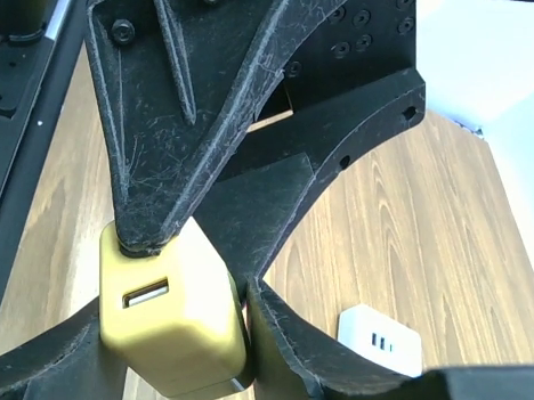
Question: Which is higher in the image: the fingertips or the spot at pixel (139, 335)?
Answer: the fingertips

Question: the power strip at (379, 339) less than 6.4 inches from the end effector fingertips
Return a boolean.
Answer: false

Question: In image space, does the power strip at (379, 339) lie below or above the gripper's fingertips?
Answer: below

